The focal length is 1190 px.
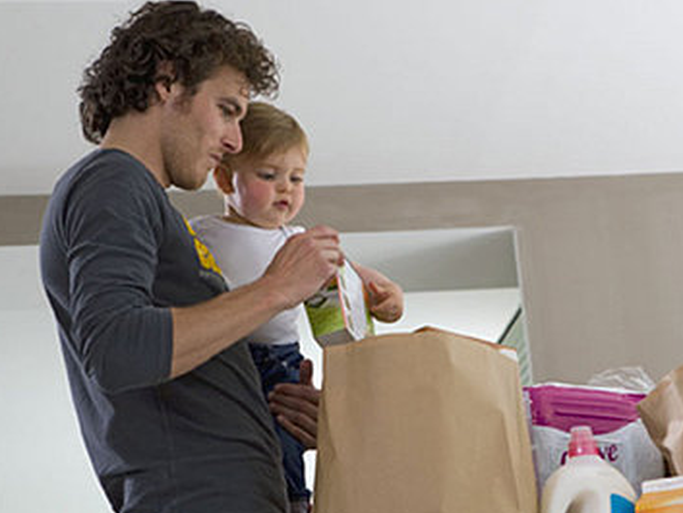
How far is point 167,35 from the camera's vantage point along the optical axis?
5.03ft

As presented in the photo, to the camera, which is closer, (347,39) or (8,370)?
(347,39)

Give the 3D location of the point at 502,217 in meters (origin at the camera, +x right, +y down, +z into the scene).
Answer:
(0.49, -0.12, 3.63)

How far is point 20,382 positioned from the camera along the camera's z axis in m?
5.08

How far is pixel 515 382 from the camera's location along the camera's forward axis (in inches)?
47.2

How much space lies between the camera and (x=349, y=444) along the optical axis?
116 centimetres

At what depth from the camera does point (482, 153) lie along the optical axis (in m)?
3.49

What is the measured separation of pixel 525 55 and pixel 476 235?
2.79 feet

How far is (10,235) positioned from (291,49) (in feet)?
3.75

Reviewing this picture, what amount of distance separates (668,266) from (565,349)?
42 cm

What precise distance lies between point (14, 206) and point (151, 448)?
2.45m

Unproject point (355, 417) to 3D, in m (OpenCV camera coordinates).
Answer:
(0.01, 0.16, 1.16)

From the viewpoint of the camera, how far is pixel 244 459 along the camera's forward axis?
1.31 m

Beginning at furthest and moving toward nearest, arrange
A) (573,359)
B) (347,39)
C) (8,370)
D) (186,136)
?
(8,370) > (573,359) > (347,39) > (186,136)

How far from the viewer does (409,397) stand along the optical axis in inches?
45.2

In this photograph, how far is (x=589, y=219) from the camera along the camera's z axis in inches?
142

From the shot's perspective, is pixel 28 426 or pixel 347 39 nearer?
pixel 347 39

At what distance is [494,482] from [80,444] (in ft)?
16.3

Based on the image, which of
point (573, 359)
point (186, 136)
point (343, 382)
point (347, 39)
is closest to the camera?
point (343, 382)

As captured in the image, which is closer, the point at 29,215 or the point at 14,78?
the point at 14,78

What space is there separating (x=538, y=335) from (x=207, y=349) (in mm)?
2377

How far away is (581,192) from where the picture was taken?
363 cm

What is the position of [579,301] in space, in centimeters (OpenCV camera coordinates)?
(71, 13, 355)
